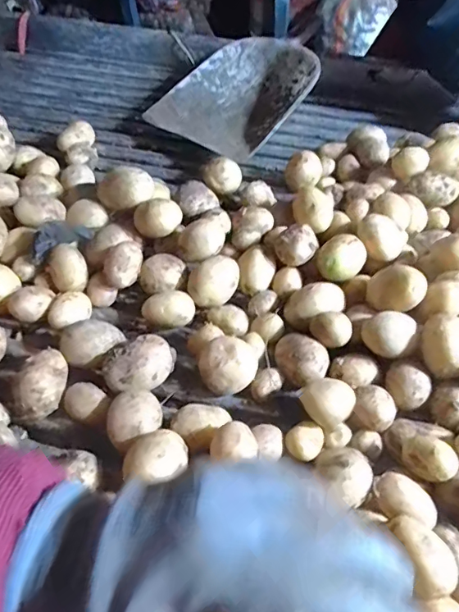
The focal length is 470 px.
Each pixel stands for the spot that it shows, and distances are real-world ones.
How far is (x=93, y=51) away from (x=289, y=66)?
0.360 m

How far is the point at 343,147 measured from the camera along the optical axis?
2.108ft

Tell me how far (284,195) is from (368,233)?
0.154 metres

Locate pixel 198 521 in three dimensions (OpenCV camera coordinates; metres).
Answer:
(-0.012, 0.087, 0.190)

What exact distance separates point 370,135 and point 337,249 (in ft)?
0.748

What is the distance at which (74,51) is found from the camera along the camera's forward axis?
32.86 inches

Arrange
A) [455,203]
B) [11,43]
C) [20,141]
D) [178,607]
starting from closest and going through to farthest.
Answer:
[178,607]
[455,203]
[20,141]
[11,43]

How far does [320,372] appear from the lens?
1.393 feet

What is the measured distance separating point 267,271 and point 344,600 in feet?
1.171

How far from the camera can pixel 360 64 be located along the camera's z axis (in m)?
0.745

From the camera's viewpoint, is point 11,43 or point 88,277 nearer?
point 88,277

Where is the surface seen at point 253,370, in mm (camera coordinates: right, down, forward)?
(22, 59, 433)

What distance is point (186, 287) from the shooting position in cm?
49.5

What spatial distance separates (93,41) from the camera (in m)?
0.823

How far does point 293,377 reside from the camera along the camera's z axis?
427 mm

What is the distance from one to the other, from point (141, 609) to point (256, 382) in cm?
26.4

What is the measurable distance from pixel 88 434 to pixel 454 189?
482 mm

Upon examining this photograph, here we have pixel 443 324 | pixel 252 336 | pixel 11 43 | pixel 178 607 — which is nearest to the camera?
pixel 178 607

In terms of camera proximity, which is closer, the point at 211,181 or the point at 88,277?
the point at 88,277

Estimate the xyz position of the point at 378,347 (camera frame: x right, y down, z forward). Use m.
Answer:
(0.135, 0.038, 0.427)

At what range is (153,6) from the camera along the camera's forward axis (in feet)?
6.234

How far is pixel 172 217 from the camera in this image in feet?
1.662

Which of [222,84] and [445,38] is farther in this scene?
[222,84]
